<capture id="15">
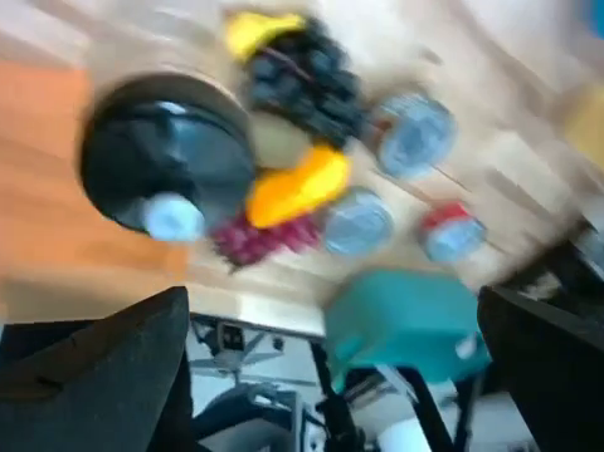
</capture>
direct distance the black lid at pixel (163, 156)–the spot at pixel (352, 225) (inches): 14.2
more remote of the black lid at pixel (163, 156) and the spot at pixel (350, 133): spot at pixel (350, 133)
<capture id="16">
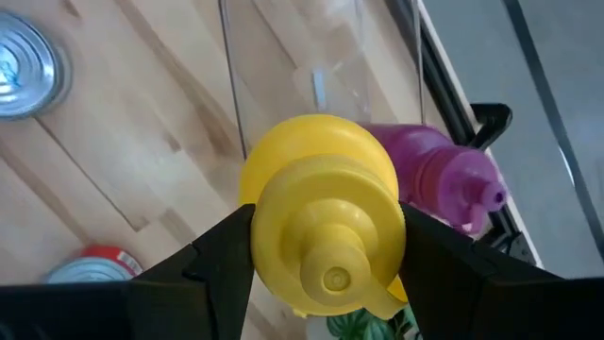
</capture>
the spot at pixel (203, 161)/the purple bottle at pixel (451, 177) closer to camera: purple bottle at pixel (451, 177)
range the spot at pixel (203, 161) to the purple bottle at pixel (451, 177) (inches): 9.3
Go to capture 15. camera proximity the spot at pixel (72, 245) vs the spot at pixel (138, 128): spot at pixel (138, 128)
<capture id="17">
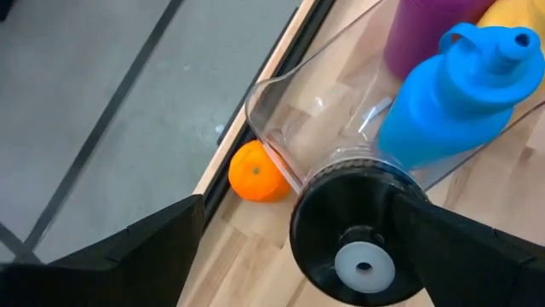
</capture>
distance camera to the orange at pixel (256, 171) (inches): 11.7
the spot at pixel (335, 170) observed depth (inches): 4.7
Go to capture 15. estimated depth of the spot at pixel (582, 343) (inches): 2.9
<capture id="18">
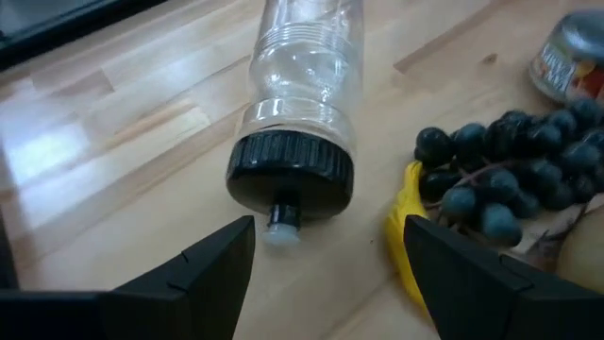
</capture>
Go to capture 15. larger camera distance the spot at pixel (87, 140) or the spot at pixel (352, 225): spot at pixel (352, 225)
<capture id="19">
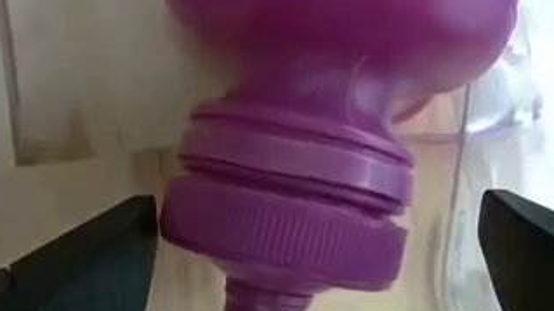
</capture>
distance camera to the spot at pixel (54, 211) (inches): 5.3
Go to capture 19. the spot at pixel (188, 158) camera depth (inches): 3.7
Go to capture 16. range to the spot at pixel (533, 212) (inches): 59.7
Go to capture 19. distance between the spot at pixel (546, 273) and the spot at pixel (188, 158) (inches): 2.3
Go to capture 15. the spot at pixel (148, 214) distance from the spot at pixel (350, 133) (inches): 11.0
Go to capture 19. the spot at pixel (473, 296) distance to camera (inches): 7.0
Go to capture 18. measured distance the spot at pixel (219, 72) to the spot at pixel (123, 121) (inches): 3.4
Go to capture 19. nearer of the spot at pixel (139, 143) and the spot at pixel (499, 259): spot at pixel (499, 259)
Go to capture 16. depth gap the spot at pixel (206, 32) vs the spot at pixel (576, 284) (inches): 10.3
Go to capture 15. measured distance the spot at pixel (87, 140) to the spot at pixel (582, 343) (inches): 5.9
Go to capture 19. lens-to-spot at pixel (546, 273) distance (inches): 3.4
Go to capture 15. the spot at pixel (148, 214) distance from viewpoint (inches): 5.5
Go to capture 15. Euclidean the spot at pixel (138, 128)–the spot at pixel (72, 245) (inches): 13.6
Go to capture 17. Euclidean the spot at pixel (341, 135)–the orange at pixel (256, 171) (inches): 4.6
